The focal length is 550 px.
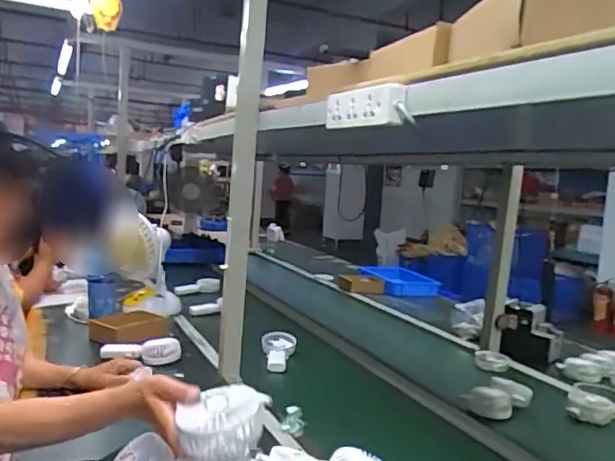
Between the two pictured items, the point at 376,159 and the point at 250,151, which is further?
the point at 376,159

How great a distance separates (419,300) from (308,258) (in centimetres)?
60.0

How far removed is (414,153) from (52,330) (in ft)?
3.651

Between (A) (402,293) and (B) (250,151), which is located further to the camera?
(A) (402,293)

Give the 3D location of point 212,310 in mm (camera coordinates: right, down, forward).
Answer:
(-291, 246, 1669)

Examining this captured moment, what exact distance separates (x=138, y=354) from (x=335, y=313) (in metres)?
0.885

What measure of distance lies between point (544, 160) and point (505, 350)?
1.751 feet

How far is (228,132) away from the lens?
122.7 cm

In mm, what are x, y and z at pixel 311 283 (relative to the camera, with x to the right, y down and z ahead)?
(18, 221, 2271)

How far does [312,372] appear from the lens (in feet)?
4.422

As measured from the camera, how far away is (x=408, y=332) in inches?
66.77

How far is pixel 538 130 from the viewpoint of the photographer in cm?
111.5

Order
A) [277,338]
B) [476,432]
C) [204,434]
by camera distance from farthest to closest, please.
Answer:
[277,338] > [476,432] > [204,434]

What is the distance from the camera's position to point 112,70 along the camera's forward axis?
242.9cm

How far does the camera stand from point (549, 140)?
116.9 cm

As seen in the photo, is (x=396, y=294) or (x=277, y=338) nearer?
(x=277, y=338)

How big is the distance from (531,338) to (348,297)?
28.80 inches

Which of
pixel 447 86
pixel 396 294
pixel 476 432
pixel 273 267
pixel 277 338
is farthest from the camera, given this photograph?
pixel 273 267

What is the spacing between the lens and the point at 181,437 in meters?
0.555

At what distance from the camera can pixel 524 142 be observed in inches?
46.97

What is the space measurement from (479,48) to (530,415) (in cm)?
79.4

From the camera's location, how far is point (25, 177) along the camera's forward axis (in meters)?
0.784

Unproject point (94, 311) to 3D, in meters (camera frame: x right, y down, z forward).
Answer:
(-0.558, 0.213, 1.429)
